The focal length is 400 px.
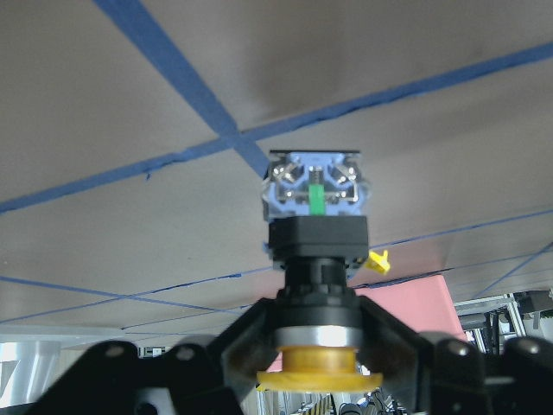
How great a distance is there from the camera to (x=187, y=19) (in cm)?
10.2

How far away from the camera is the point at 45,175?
0.174 m

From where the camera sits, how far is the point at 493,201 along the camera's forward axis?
29.4 cm

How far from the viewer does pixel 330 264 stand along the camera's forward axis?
0.417ft

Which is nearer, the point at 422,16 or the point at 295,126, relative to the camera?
the point at 422,16

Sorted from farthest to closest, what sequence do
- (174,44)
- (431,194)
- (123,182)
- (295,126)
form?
(431,194) → (123,182) → (295,126) → (174,44)

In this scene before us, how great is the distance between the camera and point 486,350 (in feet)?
0.329

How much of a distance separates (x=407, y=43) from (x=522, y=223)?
31.2 centimetres

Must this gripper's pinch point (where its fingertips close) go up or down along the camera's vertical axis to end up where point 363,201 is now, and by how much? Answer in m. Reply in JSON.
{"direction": "up", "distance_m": 0.040}

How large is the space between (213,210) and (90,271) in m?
0.166

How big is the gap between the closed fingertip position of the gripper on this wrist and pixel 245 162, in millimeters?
68

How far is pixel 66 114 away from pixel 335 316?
0.109 meters

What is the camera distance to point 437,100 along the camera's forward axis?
0.153 m

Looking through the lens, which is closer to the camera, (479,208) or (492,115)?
(492,115)

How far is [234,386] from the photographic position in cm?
8.2

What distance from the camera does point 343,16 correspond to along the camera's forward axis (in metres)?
0.107

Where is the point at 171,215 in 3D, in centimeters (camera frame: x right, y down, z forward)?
(-6.6, 0.6, 23.8)

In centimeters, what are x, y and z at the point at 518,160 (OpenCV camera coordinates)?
(12.9, -2.5, 22.2)

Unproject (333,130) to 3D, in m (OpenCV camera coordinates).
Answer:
(0.021, -0.030, 0.165)

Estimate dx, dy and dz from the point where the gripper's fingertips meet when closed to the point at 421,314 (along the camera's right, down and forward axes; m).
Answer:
(0.185, 0.116, 0.418)

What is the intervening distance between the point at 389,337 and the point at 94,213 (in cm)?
17.3

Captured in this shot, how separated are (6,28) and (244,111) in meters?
0.071

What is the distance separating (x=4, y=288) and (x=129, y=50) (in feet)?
1.114

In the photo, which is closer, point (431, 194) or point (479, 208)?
point (431, 194)

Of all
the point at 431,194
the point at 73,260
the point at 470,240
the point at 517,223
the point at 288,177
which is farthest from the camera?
the point at 470,240

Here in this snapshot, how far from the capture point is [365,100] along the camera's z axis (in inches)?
5.78

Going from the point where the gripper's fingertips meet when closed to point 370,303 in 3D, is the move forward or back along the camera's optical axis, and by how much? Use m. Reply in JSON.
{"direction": "back", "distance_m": 0.026}
